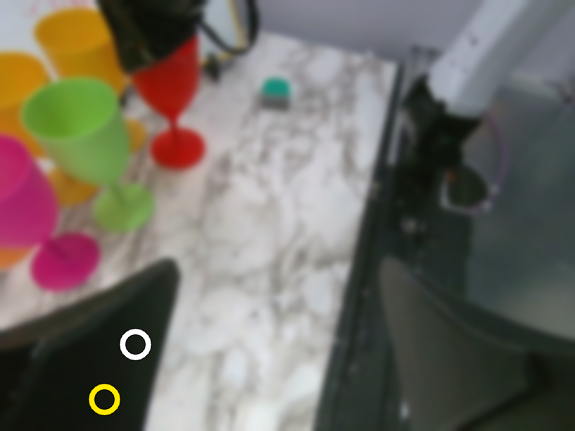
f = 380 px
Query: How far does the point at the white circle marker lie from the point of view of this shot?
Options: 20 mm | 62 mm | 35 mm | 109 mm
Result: 109 mm
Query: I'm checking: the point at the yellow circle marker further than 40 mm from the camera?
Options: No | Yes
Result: Yes
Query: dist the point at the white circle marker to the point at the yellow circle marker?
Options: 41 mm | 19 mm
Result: 19 mm
